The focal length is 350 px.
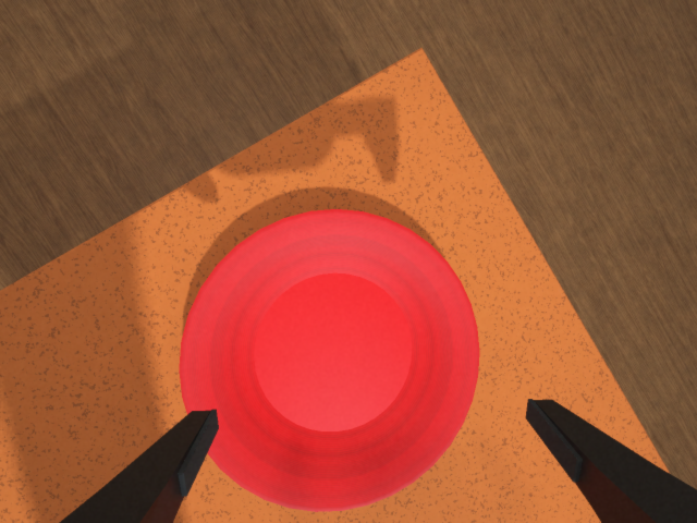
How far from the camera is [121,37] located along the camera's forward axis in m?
1.105

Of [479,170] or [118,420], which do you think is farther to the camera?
[479,170]

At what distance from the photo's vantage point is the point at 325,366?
0.251 m

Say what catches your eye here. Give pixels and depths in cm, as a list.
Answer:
- plate [330,360]: 25.2 cm

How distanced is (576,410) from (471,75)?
4.290ft

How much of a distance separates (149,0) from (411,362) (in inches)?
55.97

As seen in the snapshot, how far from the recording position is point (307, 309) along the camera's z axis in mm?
249

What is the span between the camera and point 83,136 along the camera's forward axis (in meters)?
1.088

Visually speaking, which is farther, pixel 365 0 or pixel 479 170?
pixel 365 0

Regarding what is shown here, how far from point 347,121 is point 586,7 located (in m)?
1.685

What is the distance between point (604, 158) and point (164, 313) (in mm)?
1656

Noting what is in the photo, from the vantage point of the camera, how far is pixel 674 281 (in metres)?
1.418

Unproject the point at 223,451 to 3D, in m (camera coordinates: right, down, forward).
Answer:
(-0.079, 0.121, 0.223)

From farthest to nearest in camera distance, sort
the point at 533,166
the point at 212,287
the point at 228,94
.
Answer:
the point at 533,166
the point at 228,94
the point at 212,287

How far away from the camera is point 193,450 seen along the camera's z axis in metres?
0.104

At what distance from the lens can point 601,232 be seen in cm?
136.7

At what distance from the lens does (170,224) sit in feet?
0.784

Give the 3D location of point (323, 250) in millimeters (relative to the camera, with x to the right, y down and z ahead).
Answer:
(-17, -8, 244)
